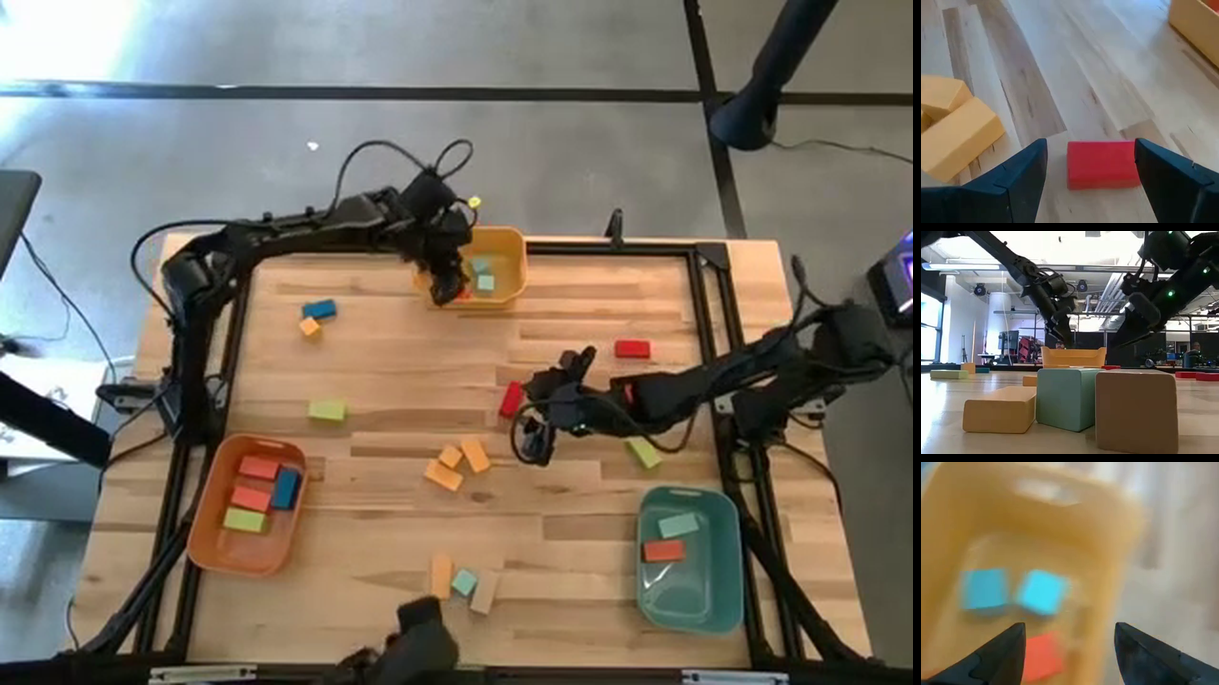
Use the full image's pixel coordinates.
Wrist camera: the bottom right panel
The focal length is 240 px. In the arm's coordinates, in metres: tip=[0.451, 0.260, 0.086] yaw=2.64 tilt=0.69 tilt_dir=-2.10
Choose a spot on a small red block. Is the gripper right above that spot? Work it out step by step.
Small red block: pixel (1041, 657)
Going straight down, the gripper lands at: (1061, 653)
Error right in the picture ≈ -0.015 m
Error up in the picture ≈ -0.006 m
Picture right, in the arm's axes = (cos(yaw), sin(yaw)) = (cos(2.64), sin(2.64)) = (-0.877, 0.481)
Picture up, in the arm's axes = (-sin(yaw), cos(yaw)) = (-0.481, -0.877)
Move = error right · picture right + error up · picture up = -0.015 · (-0.877, 0.481) + (-0.006) · (-0.481, -0.877) = (0.016, -0.002) m
Goal = tip + move = (0.451, 0.260) + (0.016, -0.002) = (0.467, 0.258) m
Length of the move = √(0.016² + (-0.002)²) = 0.016 m
Lined up (within 0.02 m)? 0.016 < 0.02, so yes
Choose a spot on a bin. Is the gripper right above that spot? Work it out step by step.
Bin: pixel (1122, 548)
Going straight down, the gripper lands at: (1061, 653)
Error right in the picture ≈ 0.043 m
Error up in the picture ≈ 0.069 m
Picture right, in the arm's axes = (cos(yaw), sin(yaw)) = (cos(2.64), sin(2.64)) = (-0.877, 0.481)
Picture up, in the arm's axes = (-sin(yaw), cos(yaw)) = (-0.481, -0.877)
Move = error right · picture right + error up · picture up = 0.043 · (-0.877, 0.481) + 0.069 · (-0.481, -0.877) = (-0.071, -0.040) m
Goal = tip + move = (0.451, 0.260) + (-0.071, -0.040) = (0.380, 0.220) m
Length of the move = √((-0.071)² + (-0.040)²) = 0.081 m
Lined up (within 0.02 m)? 0.081 ≥ 0.02, so no
